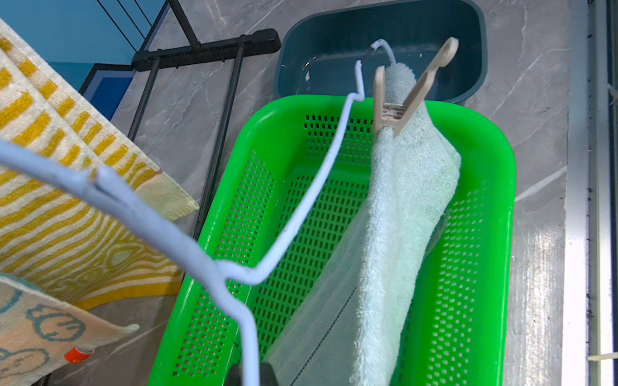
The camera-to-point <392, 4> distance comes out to 45.1 centimetres.
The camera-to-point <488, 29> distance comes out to 49.2 centimetres.
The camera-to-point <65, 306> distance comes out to 19.3 centimetres.
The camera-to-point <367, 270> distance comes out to 17.4 centimetres.
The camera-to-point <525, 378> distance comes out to 31.3 centimetres.
